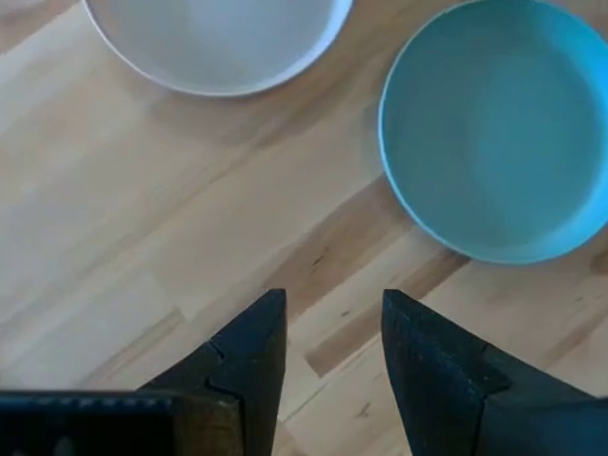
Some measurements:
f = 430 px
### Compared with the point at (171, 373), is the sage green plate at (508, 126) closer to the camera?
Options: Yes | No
No

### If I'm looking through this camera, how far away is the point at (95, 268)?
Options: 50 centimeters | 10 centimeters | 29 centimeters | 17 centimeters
29 centimeters

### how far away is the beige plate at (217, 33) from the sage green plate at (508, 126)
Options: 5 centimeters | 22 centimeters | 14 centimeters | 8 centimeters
22 centimeters

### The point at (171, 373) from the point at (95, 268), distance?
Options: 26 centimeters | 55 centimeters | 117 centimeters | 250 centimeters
26 centimeters

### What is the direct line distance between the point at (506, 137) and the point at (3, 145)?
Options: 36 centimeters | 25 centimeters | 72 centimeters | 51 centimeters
36 centimeters

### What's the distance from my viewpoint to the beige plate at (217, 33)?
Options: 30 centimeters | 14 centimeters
30 centimeters

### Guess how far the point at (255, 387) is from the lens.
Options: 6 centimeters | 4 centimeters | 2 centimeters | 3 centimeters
6 centimeters

